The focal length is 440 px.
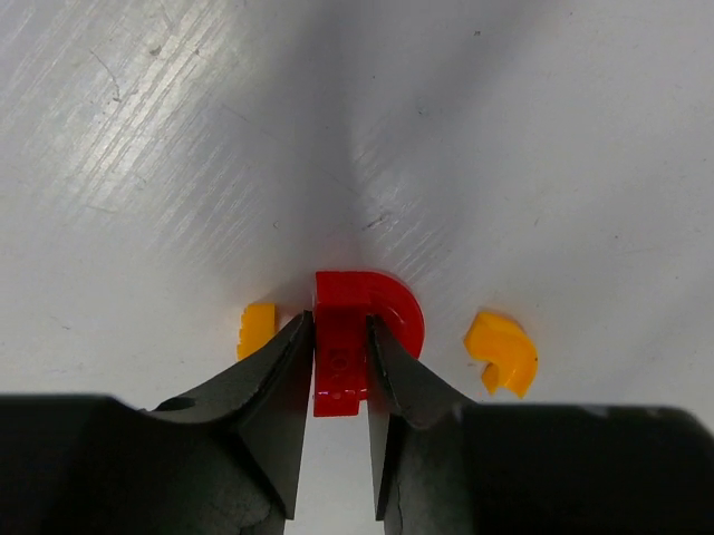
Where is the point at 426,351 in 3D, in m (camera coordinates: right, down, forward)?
(0.028, 0.032, 0.172)

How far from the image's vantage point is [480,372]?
182 millimetres

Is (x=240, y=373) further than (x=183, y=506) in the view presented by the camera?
Yes

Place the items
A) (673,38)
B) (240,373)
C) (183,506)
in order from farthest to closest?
(673,38) → (240,373) → (183,506)

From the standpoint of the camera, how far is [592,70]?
0.126 meters

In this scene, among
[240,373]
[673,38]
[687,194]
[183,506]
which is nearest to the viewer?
[183,506]

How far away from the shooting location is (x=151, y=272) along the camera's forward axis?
0.138m

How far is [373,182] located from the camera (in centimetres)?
13.4

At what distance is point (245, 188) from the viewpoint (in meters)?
0.129

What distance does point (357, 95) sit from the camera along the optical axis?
0.121 meters

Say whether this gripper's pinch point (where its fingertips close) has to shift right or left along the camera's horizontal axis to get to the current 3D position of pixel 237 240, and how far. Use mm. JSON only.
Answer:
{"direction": "left", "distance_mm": 31}

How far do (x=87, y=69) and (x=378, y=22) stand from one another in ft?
0.245

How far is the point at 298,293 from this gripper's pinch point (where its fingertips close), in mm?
17

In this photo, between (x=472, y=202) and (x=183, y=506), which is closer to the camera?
(x=183, y=506)

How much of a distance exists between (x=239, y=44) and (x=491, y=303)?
120 millimetres

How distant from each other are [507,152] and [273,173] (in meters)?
0.072

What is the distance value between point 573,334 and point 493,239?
2.51 inches

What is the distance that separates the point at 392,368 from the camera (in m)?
0.095

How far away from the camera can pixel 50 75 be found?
0.108m

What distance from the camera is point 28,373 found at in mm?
151

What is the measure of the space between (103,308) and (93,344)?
0.016 meters

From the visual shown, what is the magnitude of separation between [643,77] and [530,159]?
0.039m

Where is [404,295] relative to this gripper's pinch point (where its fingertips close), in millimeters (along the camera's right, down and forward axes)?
(23, -9, 4)

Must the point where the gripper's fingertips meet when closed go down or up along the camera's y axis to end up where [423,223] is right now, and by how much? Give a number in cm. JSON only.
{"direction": "up", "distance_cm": 3.3}

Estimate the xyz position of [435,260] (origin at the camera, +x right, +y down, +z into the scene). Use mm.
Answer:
(28, -3, 151)

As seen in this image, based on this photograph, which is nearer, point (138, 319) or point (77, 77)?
point (77, 77)

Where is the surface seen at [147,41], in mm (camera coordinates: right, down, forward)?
(-52, -57, 107)
